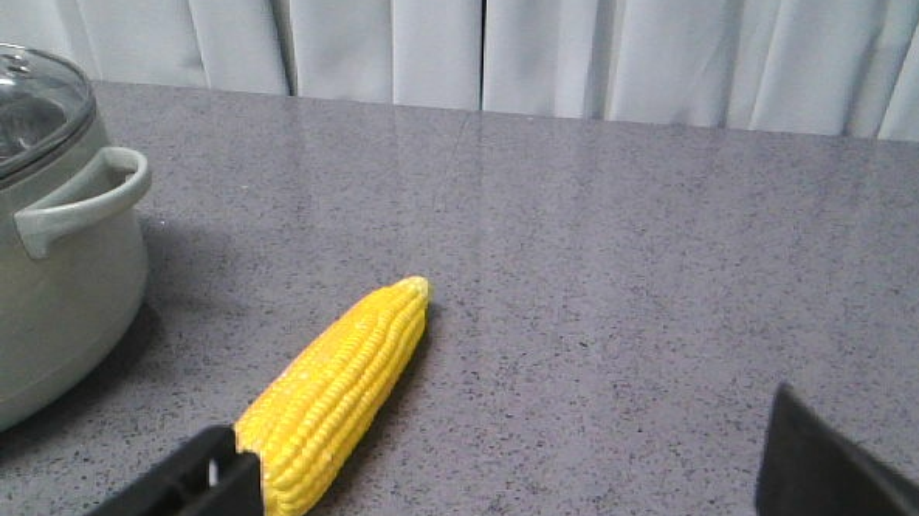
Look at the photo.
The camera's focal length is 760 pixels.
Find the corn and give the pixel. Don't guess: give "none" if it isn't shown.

x=335, y=391

